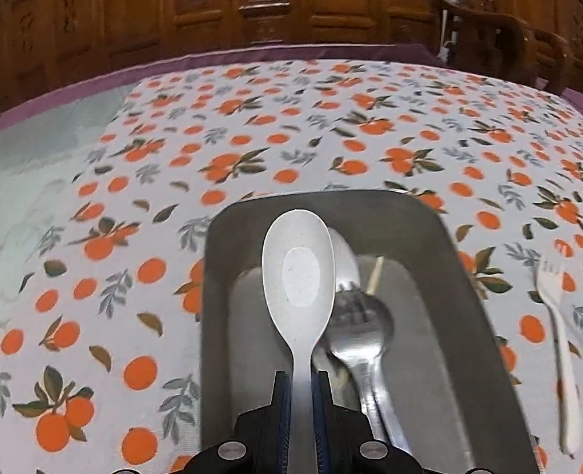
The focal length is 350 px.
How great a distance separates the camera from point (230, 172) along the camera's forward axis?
30.2cm

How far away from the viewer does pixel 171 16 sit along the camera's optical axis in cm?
98.5

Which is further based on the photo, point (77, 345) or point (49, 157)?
point (49, 157)

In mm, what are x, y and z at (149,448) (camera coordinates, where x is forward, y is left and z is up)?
(142, 73, -102)

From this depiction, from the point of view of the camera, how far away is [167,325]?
7.66 inches

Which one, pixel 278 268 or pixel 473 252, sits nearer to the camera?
pixel 278 268

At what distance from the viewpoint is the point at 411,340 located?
0.594 feet

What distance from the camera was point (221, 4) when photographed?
38.58 inches

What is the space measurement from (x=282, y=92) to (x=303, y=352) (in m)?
0.39

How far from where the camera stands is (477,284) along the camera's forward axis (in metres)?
0.21

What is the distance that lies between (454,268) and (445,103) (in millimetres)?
362

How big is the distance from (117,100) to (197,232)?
14.96 inches

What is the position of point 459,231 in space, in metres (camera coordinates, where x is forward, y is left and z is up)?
(0.246, -0.127, 0.008)

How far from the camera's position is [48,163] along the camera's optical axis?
14.50 inches

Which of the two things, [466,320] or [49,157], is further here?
[49,157]

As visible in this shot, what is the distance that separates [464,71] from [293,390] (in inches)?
41.12

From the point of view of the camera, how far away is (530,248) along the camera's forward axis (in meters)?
0.23

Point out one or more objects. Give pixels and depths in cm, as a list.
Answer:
- metal fork (364,329): 16.2 cm
- white spoon (299,282): 14.7 cm
- grey metal tray (467,306): 14.9 cm
